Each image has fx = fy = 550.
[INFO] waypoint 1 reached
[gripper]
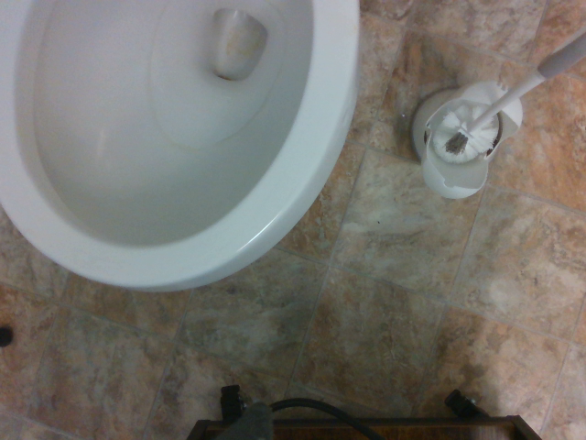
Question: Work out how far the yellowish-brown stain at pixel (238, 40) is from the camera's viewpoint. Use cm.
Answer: 76.5

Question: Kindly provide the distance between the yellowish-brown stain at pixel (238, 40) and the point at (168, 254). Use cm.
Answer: 36.2

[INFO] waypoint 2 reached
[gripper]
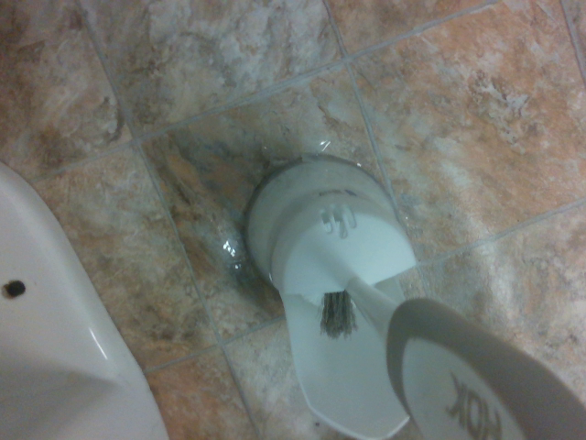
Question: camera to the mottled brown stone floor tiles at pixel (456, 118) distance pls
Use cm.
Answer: 37.7

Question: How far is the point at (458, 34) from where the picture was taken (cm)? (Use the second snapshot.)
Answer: 36.8

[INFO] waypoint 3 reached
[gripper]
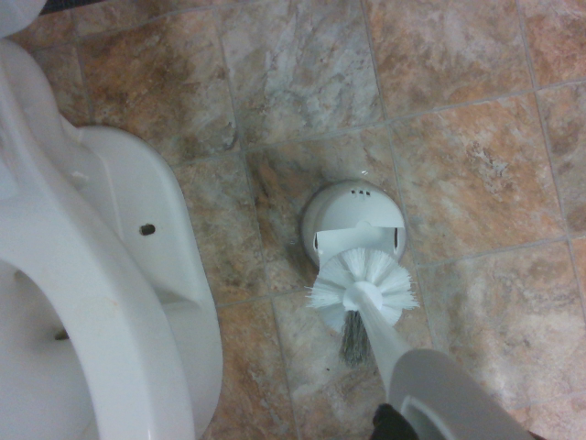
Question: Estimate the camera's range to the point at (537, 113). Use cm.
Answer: 73.8

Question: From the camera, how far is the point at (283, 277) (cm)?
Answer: 73.8

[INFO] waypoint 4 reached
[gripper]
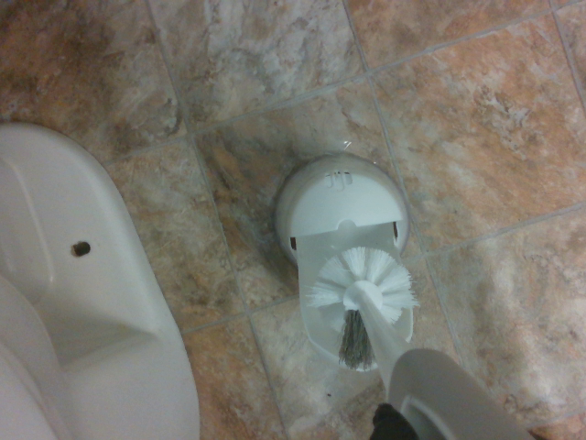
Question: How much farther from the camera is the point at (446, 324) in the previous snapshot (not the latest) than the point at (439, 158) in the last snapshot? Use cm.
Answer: 15.4

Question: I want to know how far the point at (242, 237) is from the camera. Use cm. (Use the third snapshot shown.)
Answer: 74.3

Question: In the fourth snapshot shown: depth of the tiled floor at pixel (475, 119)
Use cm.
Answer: 56.9

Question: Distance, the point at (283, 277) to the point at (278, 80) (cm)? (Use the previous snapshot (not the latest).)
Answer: 26.6

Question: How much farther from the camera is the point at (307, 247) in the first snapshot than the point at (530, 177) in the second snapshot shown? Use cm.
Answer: 51.6

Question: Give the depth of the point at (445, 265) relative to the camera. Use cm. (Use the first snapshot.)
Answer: 89.3

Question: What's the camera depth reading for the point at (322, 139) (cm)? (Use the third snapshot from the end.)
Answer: 37.3

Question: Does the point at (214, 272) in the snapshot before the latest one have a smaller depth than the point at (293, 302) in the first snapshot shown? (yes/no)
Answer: yes

